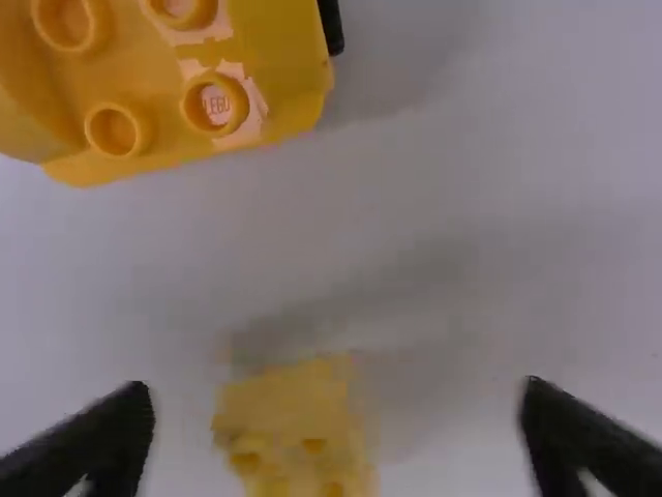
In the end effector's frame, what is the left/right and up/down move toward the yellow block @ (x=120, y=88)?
The gripper is lined up with the yellow block @ (x=120, y=88) once it moves 35 millimetres to the left and 68 millimetres up.
